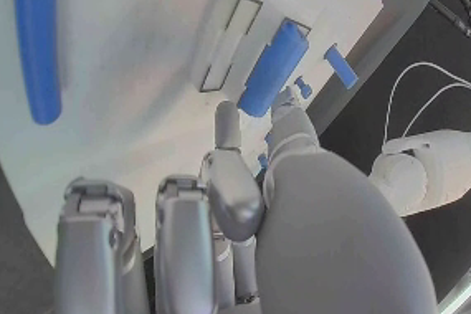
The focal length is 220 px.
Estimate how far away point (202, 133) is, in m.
0.19
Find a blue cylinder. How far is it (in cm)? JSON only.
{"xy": [276, 66], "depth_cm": 14.2}
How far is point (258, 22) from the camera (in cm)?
11.8
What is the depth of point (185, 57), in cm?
11.6
